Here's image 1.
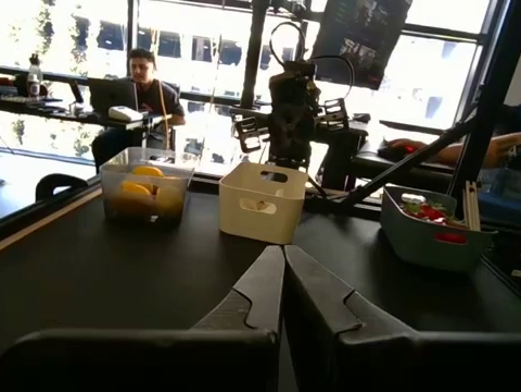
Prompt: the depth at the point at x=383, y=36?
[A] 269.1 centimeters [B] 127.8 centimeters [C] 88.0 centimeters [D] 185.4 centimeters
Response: [B] 127.8 centimeters

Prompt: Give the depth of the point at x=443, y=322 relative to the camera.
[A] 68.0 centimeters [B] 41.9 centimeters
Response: [B] 41.9 centimeters

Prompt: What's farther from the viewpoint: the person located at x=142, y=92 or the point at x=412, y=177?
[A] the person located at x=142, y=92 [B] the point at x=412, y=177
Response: [A] the person located at x=142, y=92

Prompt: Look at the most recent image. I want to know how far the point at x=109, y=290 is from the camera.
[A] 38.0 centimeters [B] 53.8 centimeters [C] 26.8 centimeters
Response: [A] 38.0 centimeters

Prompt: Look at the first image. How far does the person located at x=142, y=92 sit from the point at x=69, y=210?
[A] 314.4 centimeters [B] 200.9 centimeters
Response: [B] 200.9 centimeters

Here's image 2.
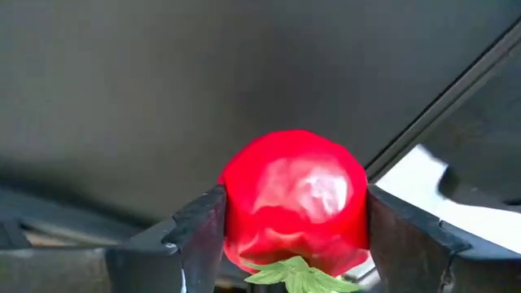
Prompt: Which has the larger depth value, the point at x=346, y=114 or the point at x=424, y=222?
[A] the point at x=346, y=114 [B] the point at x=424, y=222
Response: [A] the point at x=346, y=114

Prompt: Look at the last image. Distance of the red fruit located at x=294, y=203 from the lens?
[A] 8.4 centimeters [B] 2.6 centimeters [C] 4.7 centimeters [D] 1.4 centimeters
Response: [A] 8.4 centimeters

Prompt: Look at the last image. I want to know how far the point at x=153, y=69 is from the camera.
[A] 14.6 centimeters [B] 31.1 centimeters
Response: [A] 14.6 centimeters

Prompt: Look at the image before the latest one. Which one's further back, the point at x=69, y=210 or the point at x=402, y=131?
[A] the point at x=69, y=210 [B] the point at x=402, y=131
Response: [B] the point at x=402, y=131

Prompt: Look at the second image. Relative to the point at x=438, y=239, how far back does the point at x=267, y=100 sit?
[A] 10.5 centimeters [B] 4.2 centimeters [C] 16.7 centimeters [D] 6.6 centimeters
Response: [A] 10.5 centimeters

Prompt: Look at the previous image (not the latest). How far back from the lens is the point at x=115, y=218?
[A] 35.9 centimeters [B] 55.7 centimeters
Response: [B] 55.7 centimeters

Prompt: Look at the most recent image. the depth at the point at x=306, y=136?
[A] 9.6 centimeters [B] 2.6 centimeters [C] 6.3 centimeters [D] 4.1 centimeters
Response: [A] 9.6 centimeters

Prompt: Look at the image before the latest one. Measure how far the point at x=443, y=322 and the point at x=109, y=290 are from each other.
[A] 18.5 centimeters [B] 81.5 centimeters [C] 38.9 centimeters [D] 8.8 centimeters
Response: [C] 38.9 centimeters

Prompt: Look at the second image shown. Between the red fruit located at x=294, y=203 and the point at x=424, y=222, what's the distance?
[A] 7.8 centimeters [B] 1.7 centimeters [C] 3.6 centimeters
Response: [C] 3.6 centimeters

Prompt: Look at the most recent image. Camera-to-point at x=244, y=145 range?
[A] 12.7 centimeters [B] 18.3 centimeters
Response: [B] 18.3 centimeters

